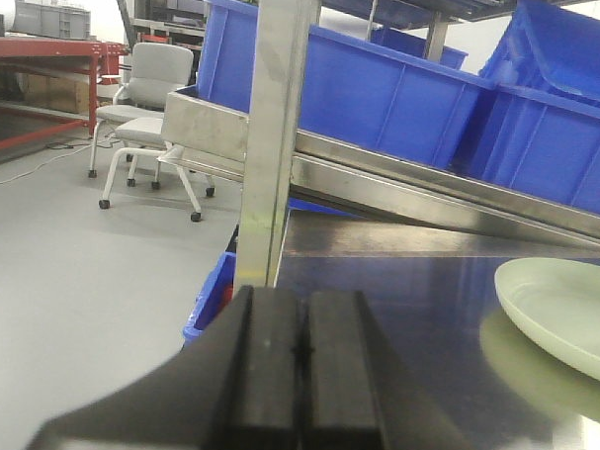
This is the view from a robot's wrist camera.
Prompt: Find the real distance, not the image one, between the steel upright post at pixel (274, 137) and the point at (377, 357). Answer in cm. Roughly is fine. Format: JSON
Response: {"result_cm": 56}

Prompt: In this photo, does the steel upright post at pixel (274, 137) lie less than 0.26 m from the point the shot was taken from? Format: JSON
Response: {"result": false}

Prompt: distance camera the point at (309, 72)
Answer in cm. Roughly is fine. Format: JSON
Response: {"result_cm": 75}

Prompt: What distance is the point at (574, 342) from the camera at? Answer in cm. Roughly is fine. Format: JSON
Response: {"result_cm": 41}

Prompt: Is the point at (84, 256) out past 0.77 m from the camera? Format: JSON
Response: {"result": true}

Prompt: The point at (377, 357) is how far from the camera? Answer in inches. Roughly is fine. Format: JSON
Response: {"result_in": 3}

